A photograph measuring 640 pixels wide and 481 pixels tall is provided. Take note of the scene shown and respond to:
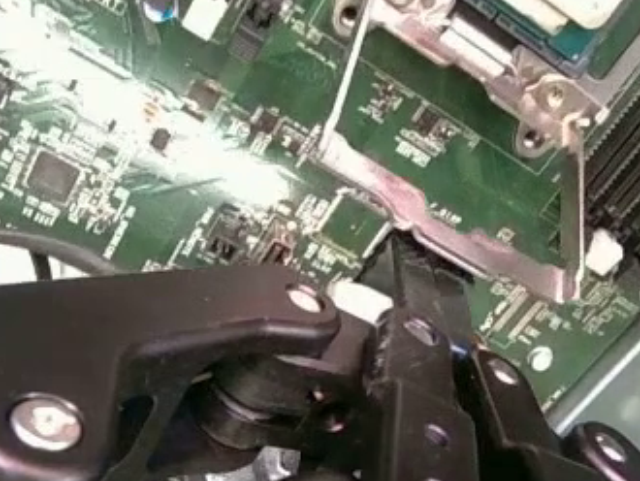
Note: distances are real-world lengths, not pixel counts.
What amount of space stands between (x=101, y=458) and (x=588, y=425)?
83 mm

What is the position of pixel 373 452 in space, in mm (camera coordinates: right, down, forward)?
(6, 24, 86)

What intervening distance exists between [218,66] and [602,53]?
9.4 centimetres

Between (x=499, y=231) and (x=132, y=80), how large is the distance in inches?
4.05

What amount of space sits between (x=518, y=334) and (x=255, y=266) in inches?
5.14

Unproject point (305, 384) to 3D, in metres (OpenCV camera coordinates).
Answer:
(-0.002, 0.021, 0.111)

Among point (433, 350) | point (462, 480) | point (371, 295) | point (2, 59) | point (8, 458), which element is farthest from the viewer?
point (2, 59)

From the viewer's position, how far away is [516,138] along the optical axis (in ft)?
0.65

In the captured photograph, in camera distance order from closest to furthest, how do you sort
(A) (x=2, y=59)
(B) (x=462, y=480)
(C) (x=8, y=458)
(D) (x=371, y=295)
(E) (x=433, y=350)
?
(C) (x=8, y=458) < (B) (x=462, y=480) < (E) (x=433, y=350) < (D) (x=371, y=295) < (A) (x=2, y=59)

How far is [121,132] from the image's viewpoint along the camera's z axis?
0.20 m

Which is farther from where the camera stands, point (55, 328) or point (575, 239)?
point (575, 239)

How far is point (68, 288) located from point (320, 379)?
0.04 metres

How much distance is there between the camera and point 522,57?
187 mm

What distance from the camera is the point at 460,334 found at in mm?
139

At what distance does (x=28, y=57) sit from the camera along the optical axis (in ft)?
0.63

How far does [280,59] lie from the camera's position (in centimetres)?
19.3

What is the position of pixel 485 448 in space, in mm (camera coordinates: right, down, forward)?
(24, 30, 107)

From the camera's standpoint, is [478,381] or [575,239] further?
[575,239]

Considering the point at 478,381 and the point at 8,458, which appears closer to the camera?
the point at 8,458

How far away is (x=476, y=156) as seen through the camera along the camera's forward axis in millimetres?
203

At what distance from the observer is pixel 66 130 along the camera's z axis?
0.20 metres

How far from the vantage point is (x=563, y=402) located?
236 millimetres
